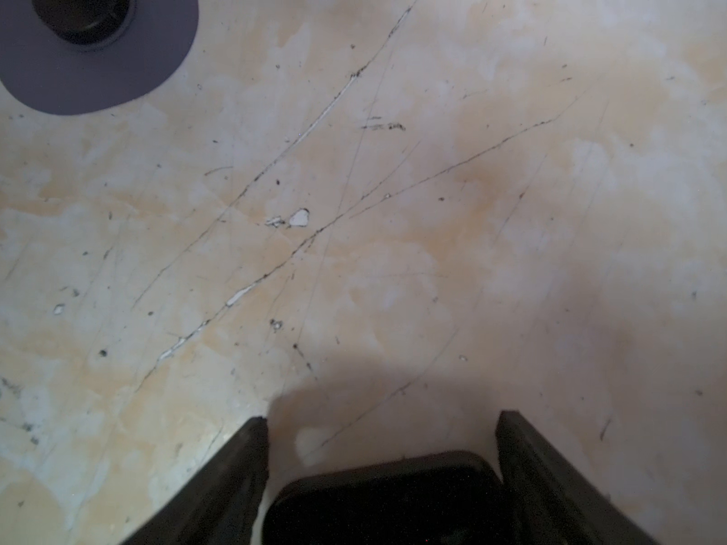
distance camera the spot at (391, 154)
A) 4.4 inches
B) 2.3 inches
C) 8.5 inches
A

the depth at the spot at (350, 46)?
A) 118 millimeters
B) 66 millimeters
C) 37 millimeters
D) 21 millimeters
A

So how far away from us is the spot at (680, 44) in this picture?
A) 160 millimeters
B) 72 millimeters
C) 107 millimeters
C

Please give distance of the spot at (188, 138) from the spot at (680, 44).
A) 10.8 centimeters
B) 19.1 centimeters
B

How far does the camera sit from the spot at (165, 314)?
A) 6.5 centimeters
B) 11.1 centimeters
B

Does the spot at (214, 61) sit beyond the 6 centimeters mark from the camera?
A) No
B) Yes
B

